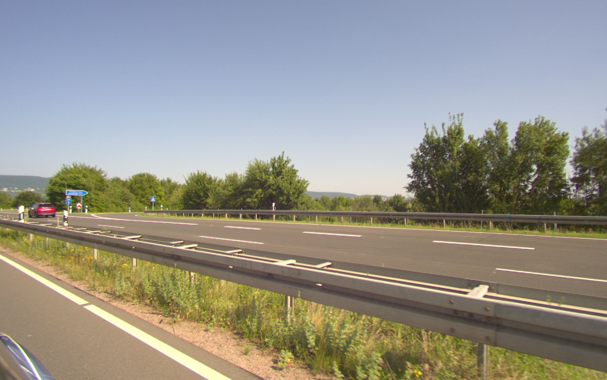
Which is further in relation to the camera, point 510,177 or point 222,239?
point 510,177

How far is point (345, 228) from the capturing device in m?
17.4

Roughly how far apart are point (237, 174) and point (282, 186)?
22.8 ft

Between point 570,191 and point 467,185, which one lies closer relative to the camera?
point 570,191

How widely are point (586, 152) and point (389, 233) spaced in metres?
10.6

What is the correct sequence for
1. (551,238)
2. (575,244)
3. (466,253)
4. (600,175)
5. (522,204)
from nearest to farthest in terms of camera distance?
(466,253) < (575,244) < (551,238) < (600,175) < (522,204)

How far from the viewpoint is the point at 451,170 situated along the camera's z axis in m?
20.1

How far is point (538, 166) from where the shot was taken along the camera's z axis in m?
20.1

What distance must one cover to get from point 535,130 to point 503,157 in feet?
6.03

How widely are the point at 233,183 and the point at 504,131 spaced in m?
24.6

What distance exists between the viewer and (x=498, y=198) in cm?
1946

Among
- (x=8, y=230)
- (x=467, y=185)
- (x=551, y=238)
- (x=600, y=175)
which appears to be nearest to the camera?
(x=551, y=238)

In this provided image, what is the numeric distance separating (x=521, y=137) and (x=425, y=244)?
10487 millimetres

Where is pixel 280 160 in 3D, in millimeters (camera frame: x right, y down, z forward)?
(-2205, -2687, 31883)

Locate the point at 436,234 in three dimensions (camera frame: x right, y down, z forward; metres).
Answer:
(5.43, 1.75, 13.88)

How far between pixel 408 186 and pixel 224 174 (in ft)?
69.5

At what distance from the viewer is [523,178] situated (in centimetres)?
1845

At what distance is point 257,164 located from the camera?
1229 inches

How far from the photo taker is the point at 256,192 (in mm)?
31870

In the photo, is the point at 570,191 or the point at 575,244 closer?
the point at 575,244

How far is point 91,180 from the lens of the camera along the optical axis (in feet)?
208

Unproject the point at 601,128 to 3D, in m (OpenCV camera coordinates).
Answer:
(13.80, -2.76, 15.98)

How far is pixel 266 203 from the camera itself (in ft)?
106
